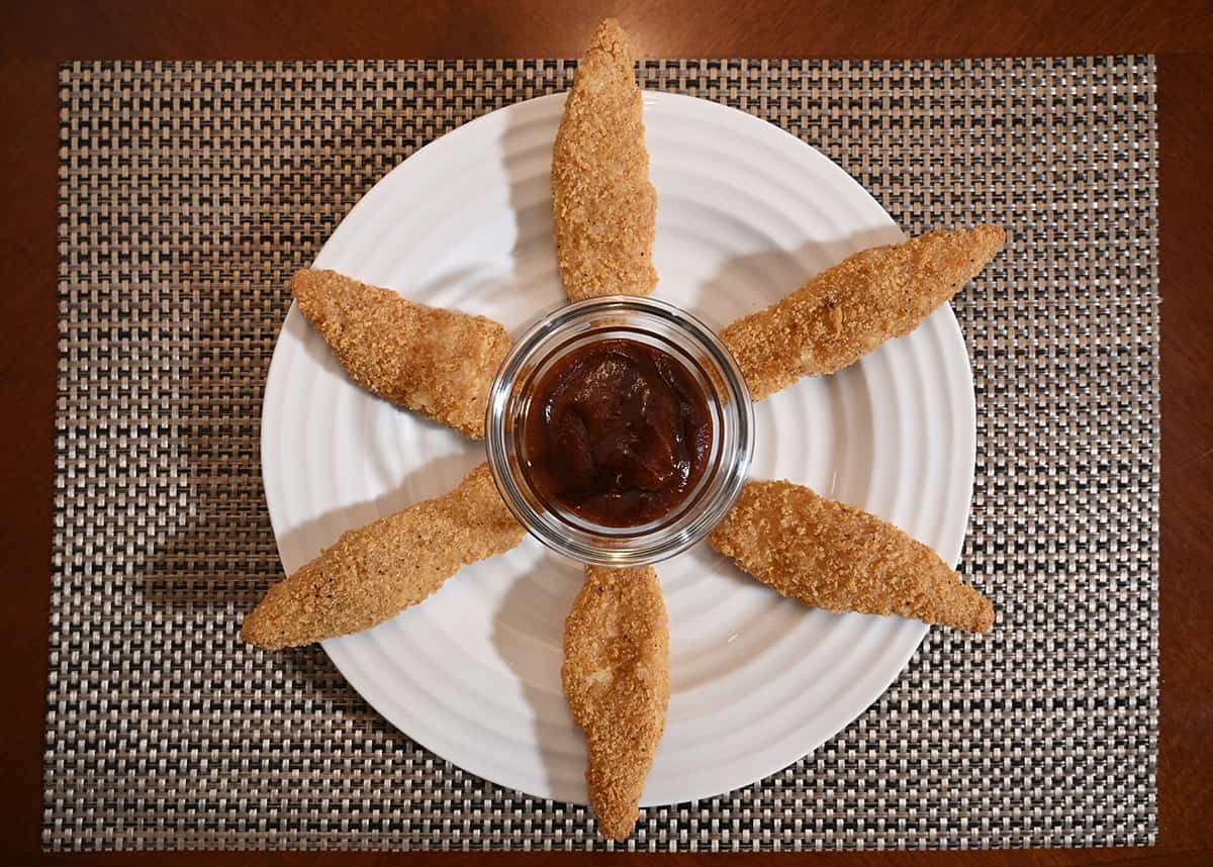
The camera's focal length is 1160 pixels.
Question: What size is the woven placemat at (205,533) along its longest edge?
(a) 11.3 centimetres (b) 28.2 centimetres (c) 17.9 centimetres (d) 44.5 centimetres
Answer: (d)

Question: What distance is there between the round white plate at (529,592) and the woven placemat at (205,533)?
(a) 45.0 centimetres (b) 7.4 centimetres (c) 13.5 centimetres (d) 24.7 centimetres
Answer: (c)

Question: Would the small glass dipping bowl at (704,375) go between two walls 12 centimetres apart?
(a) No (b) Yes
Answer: (b)

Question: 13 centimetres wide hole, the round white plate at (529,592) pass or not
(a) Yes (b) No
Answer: (b)

